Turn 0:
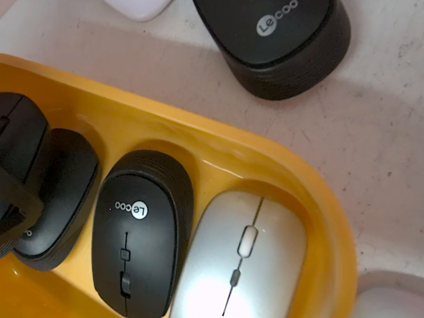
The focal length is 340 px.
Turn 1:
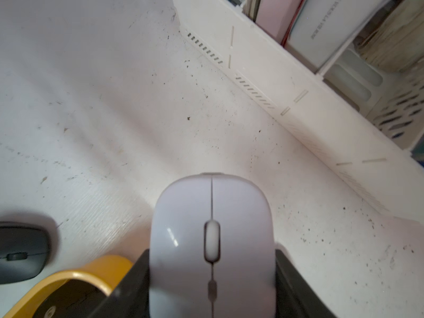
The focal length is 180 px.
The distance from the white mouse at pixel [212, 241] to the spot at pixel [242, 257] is 0.015 meters.
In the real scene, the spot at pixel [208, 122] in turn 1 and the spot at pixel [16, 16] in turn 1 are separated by 0.287 meters, point to point.
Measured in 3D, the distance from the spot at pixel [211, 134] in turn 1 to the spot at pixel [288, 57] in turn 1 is 0.114 meters.
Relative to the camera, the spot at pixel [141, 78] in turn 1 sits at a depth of 0.229 meters.
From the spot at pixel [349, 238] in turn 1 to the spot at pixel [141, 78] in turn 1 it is 0.314 meters.
